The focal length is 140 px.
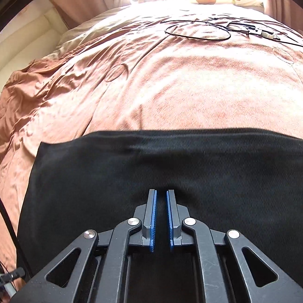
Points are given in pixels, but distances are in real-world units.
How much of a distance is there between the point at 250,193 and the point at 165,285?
11.8cm

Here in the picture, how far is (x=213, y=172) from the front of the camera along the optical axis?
137 mm

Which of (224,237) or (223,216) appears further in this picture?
(223,216)

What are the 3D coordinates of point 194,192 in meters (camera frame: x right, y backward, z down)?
(0.041, -0.132, 0.038)

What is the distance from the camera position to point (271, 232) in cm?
8.9

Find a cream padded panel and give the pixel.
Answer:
(0, 77)

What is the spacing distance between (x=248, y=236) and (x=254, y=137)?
0.103 m

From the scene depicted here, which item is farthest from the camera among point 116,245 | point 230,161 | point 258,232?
point 230,161

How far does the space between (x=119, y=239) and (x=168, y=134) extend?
0.124 m

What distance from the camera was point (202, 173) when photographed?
0.455 feet

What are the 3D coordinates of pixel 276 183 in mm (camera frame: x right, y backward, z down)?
(125, -107, 31)

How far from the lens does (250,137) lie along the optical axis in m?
0.134

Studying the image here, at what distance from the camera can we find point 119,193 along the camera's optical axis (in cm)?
15.5

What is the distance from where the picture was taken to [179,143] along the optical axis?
15.7 centimetres

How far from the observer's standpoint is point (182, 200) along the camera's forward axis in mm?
130

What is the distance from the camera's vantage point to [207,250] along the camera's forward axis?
59 millimetres

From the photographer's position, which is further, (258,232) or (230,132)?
(230,132)

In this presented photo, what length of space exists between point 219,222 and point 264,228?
1.94 inches

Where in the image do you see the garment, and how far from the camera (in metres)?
[210, 167], 0.139 metres

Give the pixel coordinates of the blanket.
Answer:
(198,93)
